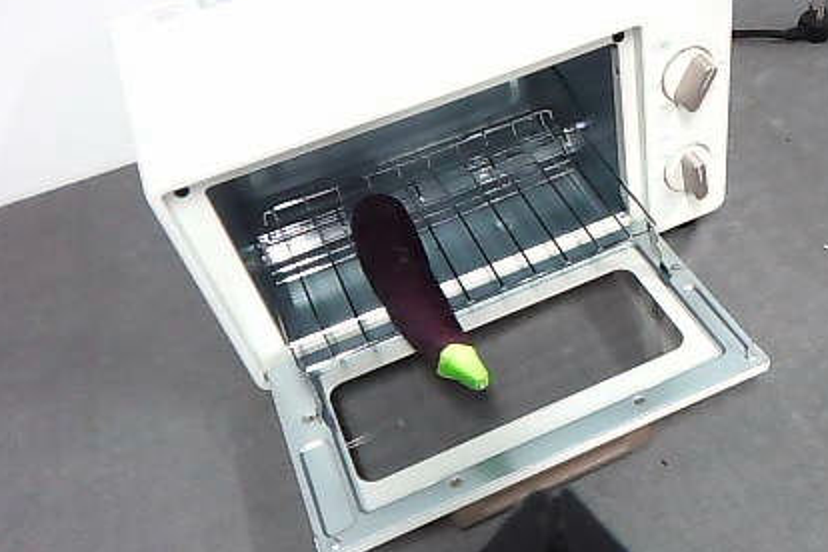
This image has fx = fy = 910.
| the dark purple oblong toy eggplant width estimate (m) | 0.033 |
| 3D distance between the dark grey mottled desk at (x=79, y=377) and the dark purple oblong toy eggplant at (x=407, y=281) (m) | 0.304 |
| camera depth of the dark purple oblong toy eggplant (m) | 0.548 |
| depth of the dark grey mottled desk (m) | 0.682 |
